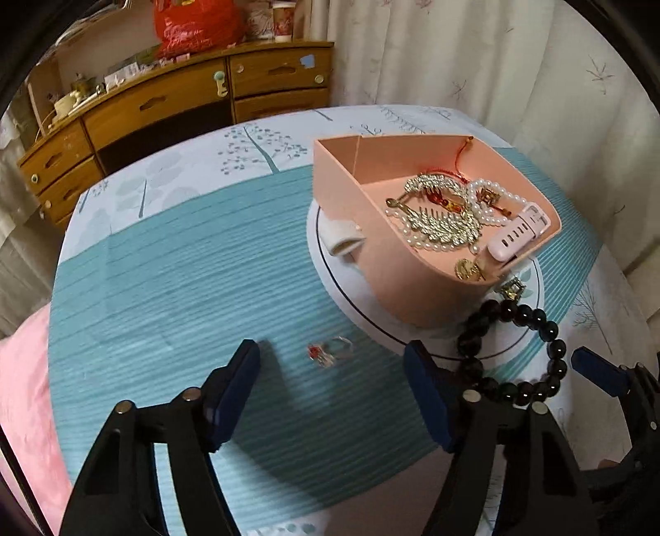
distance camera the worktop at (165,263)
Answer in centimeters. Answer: 14.8
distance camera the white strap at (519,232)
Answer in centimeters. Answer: 11.6
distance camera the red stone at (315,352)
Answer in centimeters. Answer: 12.5
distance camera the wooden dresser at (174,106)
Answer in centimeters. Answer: 52.9
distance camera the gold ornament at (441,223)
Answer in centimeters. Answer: 16.5
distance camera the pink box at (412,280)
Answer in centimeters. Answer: 11.1
